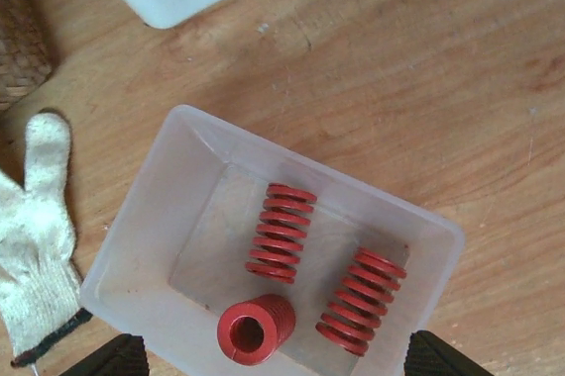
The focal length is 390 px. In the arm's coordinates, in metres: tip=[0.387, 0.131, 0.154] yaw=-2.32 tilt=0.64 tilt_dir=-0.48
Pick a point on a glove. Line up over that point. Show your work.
Glove: at (17, 237)
Going straight down, the gripper lands at: (324, 306)
Error right in the picture ≈ -0.213 m
Error up in the picture ≈ 0.045 m
Picture right, in the arm's axes = (cos(yaw), sin(yaw)) = (cos(-2.32), sin(-2.32)) = (-0.681, -0.732)
Picture up, in the arm's axes = (-sin(yaw), cos(yaw)) = (0.732, -0.681)
Move = error right × picture right + error up × picture up = -0.213 × (-0.681, -0.732) + 0.045 × (0.732, -0.681) = (0.178, 0.125) m
Target = tip + move = (0.387, 0.131) + (0.178, 0.125) = (0.565, 0.256) m
Length of the move = √(0.178² + 0.125²) = 0.218 m
Lined up already (within 0.02 m)? 0.218 ≥ 0.02, so no
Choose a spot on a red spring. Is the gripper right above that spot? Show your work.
Red spring: at (354, 320)
Going straight down, the gripper lands at: (324, 306)
Error right in the picture ≈ 0.017 m
Error up in the picture ≈ -0.003 m
Picture right, in the arm's axes = (cos(yaw), sin(yaw)) = (cos(-2.32), sin(-2.32)) = (-0.681, -0.732)
Picture up, in the arm's axes = (-sin(yaw), cos(yaw)) = (0.732, -0.681)
Move = error right × picture right + error up × picture up = 0.017 × (-0.681, -0.732) + (-0.003) × (0.732, -0.681) = (-0.014, -0.010) m
Target = tip + move = (0.387, 0.131) + (-0.014, -0.010) = (0.373, 0.121) m
Length of the move = √((-0.014)² + (-0.010)²) = 0.017 m
Lined up (within 0.02 m)? 0.017 < 0.02, so yes
